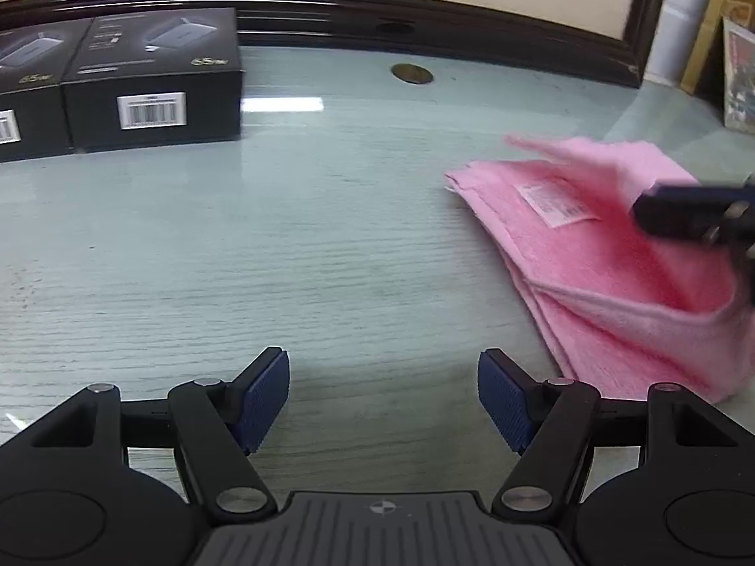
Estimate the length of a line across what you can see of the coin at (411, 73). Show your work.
Actual size ≈ 3.5 cm
Edges: (391, 68), (433, 80)
Apparent size = √((433 - 391)² + (80 - 68)²) = 44 px
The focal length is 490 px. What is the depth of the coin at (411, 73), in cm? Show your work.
Distance from the camera = focal length × actual size / apparent size = 490 × 3.5 / 44 = 39.0 cm
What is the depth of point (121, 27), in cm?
25.1
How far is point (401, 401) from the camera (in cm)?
18.0
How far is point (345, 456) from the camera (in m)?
0.16
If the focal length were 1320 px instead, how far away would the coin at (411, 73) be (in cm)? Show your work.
Distance from the camera = focal length × actual size / apparent size = 1320 × 3.5 / 44 = 105.0 cm
